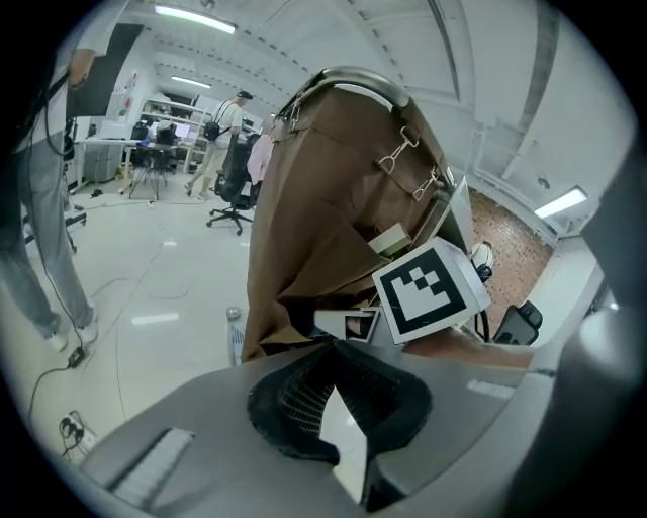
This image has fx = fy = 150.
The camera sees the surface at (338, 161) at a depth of 15.9 centimetres.
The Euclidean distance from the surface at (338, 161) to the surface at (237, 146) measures 168.7 centimetres.
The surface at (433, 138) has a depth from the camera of 15.1 centimetres.
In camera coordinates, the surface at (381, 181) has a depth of 18.5 centimetres.
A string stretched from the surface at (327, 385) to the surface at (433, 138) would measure 30.1 centimetres.
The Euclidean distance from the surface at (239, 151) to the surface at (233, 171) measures 21.1 centimetres.
